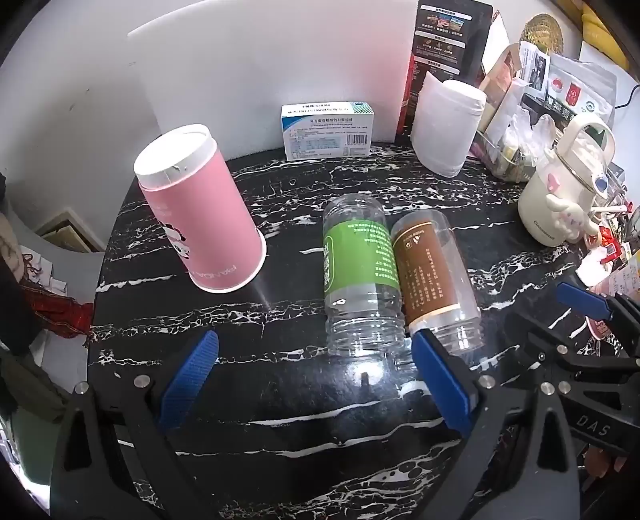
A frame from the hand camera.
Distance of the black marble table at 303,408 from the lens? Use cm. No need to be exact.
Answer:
17 centimetres
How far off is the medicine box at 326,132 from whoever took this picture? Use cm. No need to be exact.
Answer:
30 centimetres
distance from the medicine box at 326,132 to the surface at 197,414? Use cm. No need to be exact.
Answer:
35 centimetres
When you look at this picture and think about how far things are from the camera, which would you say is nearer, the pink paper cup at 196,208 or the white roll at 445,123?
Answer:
the pink paper cup
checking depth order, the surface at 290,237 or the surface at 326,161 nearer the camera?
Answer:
the surface at 290,237
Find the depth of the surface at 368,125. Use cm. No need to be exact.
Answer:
29 centimetres
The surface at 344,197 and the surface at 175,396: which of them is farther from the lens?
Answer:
the surface at 344,197
